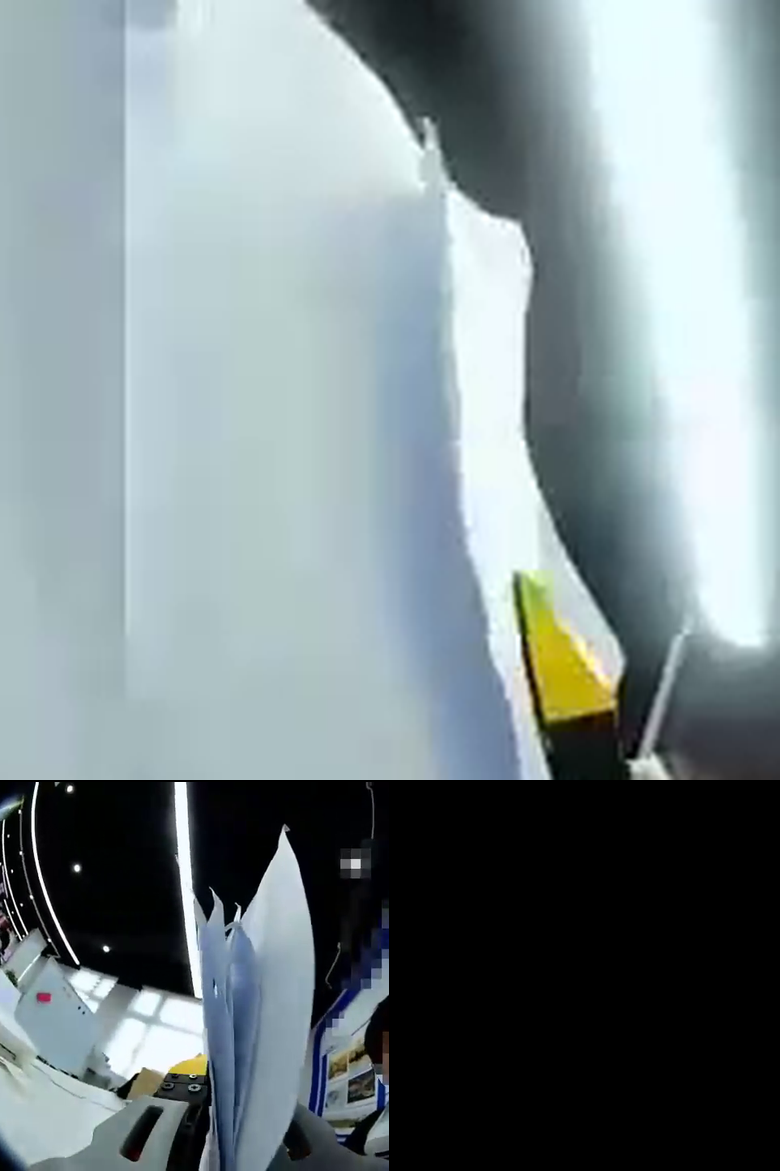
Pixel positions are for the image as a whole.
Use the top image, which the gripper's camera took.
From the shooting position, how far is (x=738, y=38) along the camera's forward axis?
6.709ft

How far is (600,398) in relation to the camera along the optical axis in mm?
2283

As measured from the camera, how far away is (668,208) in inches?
64.93

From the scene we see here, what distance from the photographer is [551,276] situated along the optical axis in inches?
86.32

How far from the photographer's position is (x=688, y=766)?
0.84 metres

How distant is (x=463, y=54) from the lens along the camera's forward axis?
204.4 cm

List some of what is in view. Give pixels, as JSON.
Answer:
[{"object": "papers", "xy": [143, 688]}]

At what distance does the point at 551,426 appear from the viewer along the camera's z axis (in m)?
2.32

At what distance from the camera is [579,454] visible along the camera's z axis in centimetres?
234.4
